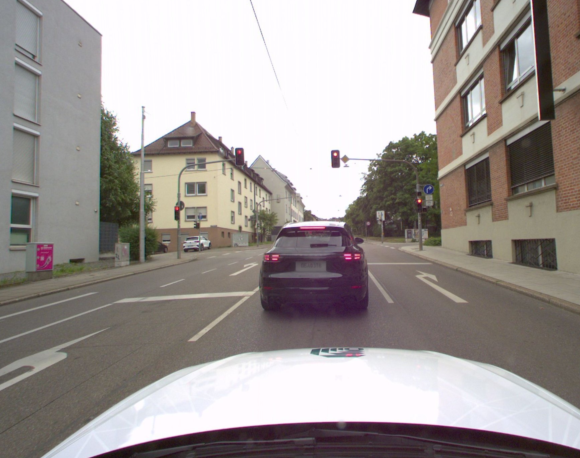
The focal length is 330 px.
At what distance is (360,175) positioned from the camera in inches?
2137

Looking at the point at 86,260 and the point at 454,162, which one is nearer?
the point at 454,162

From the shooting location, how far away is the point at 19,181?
1528cm

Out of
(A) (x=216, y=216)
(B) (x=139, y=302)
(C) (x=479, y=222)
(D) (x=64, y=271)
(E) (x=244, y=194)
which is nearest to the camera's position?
(B) (x=139, y=302)

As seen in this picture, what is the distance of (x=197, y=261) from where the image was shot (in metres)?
20.1

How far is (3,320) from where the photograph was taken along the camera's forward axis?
7.30m

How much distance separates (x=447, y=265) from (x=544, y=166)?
4.57 meters

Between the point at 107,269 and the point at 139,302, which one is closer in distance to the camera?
the point at 139,302

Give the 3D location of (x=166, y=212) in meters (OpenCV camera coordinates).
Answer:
(-13.92, -1.98, 39.86)

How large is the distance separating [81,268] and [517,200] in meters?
17.2

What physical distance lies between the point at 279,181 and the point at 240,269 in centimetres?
5774

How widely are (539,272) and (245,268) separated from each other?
10257 millimetres

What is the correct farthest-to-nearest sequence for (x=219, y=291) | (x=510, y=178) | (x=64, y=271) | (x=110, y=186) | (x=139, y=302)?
1. (x=110, y=186)
2. (x=64, y=271)
3. (x=510, y=178)
4. (x=219, y=291)
5. (x=139, y=302)

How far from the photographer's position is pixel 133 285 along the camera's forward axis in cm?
1103

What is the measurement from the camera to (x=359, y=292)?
17.6 ft

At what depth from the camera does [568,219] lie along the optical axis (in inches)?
315

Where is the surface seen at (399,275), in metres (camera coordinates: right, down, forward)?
(3.48, 1.44, 9.94)

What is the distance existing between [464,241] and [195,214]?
102ft

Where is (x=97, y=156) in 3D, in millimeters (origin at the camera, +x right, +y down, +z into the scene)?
(-10448, -4002, 19506)

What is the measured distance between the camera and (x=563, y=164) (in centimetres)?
817

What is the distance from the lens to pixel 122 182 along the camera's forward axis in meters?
21.6

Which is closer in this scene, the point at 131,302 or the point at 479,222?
the point at 131,302

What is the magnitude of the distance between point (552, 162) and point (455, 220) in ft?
26.4
